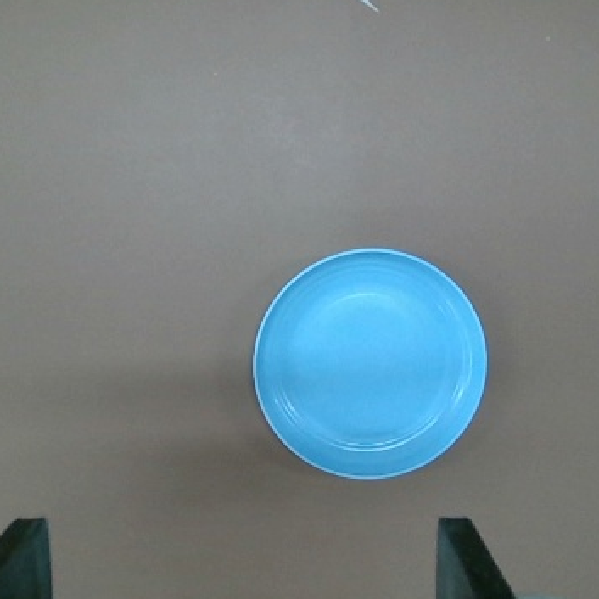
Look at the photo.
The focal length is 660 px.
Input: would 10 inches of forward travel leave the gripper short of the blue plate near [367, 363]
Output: yes
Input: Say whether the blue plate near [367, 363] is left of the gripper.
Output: no
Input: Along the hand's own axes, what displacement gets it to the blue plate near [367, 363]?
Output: right by 3.1 inches / down by 1.7 inches / forward by 16.0 inches
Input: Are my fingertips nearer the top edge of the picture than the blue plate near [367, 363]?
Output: no
